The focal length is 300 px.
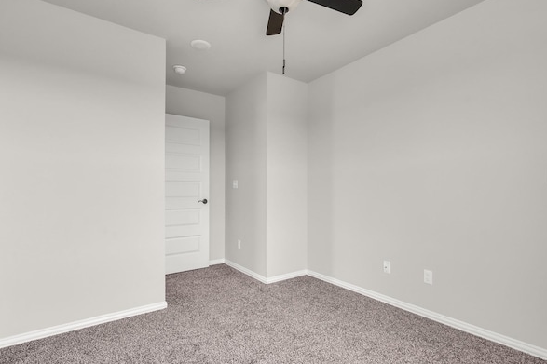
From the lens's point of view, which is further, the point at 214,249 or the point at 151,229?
the point at 214,249

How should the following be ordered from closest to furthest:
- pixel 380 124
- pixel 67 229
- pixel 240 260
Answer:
pixel 67 229, pixel 380 124, pixel 240 260

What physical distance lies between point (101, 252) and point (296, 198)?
216 cm

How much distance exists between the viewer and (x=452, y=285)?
2341 mm

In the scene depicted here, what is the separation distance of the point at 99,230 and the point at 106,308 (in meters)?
0.65

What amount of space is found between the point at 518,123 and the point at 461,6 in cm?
99

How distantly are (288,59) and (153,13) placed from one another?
1.35 m

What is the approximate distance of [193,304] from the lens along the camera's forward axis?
9.31 feet

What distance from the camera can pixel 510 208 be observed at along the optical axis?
2.03 metres

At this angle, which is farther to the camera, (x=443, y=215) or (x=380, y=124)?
(x=380, y=124)

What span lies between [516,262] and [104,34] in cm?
356

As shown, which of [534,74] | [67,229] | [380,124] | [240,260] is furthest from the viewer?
[240,260]

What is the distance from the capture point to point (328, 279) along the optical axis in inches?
137

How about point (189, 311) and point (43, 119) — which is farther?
point (189, 311)

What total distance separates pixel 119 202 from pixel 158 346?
1.18m

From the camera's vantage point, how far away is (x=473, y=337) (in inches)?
84.3

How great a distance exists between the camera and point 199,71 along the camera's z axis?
3579mm

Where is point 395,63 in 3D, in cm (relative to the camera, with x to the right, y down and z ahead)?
(115, -111, 282)

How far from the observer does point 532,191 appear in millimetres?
1928

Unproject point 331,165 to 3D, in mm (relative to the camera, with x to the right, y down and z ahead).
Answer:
(676, -194, 3491)

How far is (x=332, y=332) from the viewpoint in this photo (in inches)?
88.5

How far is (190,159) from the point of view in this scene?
4.13 m

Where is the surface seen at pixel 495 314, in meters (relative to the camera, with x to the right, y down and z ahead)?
(1.59, 0.95, 2.09)
